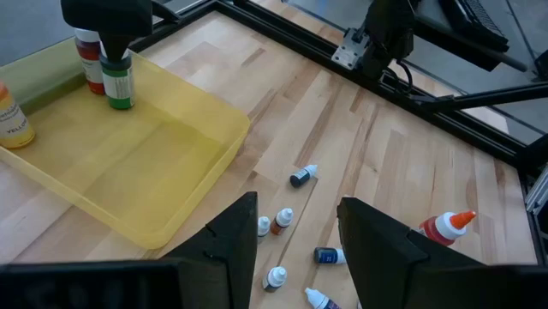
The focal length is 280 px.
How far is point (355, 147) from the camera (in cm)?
47.0
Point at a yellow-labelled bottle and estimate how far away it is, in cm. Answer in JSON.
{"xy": [15, 129], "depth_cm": 29.6}
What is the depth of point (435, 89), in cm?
65.1
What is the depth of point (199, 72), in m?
0.48
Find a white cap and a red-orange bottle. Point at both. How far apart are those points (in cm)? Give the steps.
White cap: pixel (284, 217), depth ≈ 31.3 cm
Red-orange bottle: pixel (443, 227), depth ≈ 30.0 cm
Difference across the image ≈ 17.4 cm
Depth difference = 31.3 − 30.0 = 1.3 cm
Distance = √(difference across the image² + depth difference²) = √(17.4² + 1.3²) = 17.4 cm
